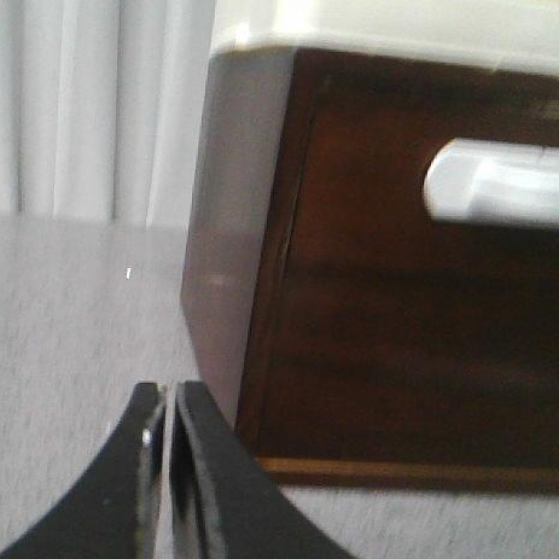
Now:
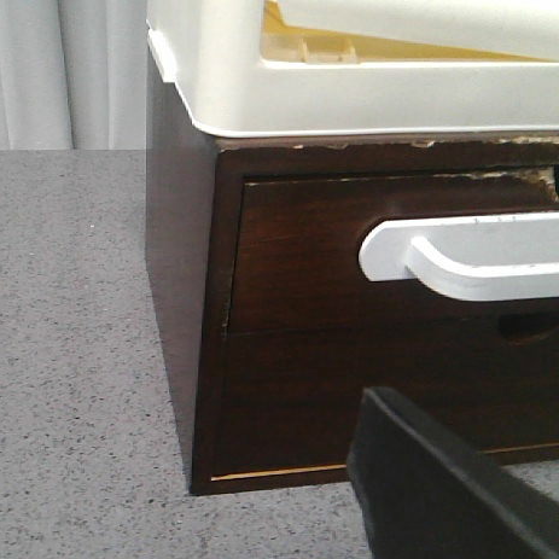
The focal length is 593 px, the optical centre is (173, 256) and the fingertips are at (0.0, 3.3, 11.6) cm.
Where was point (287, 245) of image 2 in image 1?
[354, 164]
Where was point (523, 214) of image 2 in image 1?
out of view
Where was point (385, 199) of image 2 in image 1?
[452, 121]
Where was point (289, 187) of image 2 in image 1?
[358, 99]
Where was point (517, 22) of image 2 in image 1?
out of view
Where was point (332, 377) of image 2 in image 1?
[391, 340]
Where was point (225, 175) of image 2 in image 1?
[301, 72]
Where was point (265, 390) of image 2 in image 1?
[319, 346]
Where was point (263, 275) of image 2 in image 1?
[328, 197]
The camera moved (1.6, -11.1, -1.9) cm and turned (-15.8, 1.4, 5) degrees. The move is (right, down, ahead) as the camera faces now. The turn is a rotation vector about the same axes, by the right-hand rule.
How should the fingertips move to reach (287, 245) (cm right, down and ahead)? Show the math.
Match in image 1: (354, 164)
Lens distortion: small
With the camera's turn undone = (354, 164) rotated by (15.8, -1.4, -5) degrees = (337, -31)
Disparity in y = -31 - 245 = -276 px
Pixels from centre = -31 - 256 = -287 px
Depth = (focal length × move down - pixels from centre × move ahead) / disparity = (593 × (-11.1) - (-287) × (-1.9)) / (-276) = (-6582.3 - 545.3) / (-276) = -7127.6 / (-276) = 25.8 cm
Right of the camera = (x - centre x) × depth / focal length = (287 - 173) × 25.8 / 593 = 5.0 cm
Down from the camera = (y - centre y) × depth / focal length = (245 - 256) × 25.8 / 593 = -0.5 cm
Offset = (right, down, depth) - fingertips = (5.0, -0.5, 25.8) - (0.0, 3.3, 11.6) = (5.0, -3.8, 14.2) cm
Would closing now pinch that exact spot? no
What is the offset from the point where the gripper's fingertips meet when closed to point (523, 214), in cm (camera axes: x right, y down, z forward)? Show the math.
Match in image 1: out of view, so can't triangulate
Depth by eye ≈ 26.4 cm
Right of the camera ≈ 15.4 cm
Down from the camera ≈ -1.8 cm
Offset = (right, down, depth) - fingertips = (15.4, -1.8, 26.4) - (0.0, 3.3, 11.6) = (15.4, -5.1, 14.8) cm
Would closing now pinch that exact spot? no
